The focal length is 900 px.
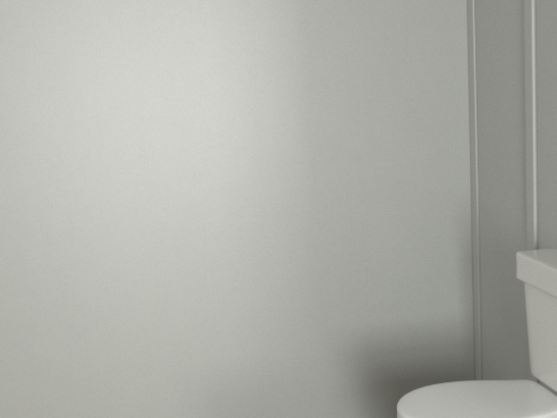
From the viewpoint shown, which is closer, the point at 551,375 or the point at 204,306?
the point at 551,375

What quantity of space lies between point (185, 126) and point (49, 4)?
1.79 ft

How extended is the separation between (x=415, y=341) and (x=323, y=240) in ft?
1.58

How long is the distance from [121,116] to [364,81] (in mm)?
778

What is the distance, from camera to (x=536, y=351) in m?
2.45

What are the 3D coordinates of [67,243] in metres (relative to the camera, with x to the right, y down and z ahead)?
(-0.65, 0.11, 2.76)

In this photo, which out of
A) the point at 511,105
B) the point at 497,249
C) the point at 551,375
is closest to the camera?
the point at 551,375

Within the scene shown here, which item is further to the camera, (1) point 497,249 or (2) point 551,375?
(1) point 497,249

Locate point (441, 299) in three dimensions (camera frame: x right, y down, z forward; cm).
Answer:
(54, 30, 306)

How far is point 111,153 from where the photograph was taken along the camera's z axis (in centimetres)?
275

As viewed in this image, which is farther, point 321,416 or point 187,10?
point 321,416

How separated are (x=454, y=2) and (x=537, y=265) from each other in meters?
0.98

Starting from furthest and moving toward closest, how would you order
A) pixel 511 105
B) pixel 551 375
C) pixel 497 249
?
pixel 497 249
pixel 511 105
pixel 551 375

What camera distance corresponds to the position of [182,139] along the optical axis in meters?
2.79

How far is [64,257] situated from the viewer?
2768 millimetres

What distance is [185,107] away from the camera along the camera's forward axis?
2.77 m

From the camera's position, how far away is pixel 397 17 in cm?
287

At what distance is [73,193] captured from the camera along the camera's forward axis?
274cm

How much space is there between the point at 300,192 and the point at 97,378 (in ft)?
2.88

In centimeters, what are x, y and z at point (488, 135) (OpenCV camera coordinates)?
(66, -23, 287)

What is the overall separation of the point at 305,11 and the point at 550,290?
3.71ft

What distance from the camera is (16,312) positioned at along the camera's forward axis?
9.06ft

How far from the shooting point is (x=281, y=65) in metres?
2.82
